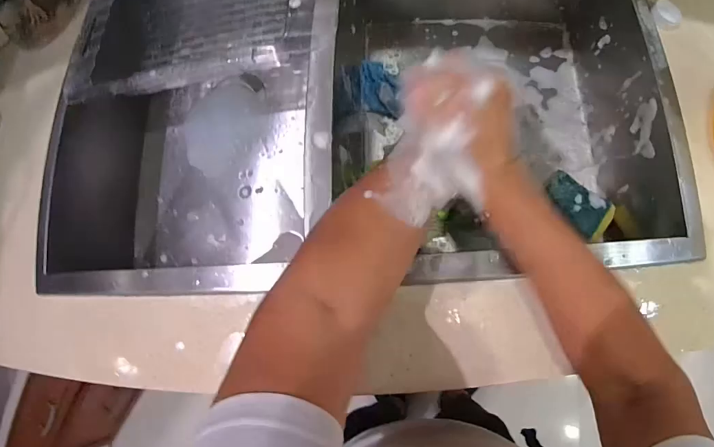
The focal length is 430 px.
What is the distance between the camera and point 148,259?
0.622 meters

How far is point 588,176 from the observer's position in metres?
0.546

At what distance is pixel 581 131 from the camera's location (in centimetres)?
56.1

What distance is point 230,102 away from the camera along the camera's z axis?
652 mm

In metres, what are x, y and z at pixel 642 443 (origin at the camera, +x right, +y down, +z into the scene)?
(0.201, 0.164, 0.227)

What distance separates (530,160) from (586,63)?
0.181 metres

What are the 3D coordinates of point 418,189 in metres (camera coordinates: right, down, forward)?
(0.046, -0.026, 0.314)

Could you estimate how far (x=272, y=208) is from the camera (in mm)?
615

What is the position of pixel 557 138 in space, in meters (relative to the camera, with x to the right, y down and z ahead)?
(0.287, -0.128, 0.561)

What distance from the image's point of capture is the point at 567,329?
0.931ft

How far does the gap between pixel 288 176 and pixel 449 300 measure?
0.346 m

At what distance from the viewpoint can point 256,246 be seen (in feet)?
1.985

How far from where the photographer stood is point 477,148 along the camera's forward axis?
0.986 feet

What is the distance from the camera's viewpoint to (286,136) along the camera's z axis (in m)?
0.634

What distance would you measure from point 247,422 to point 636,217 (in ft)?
1.749
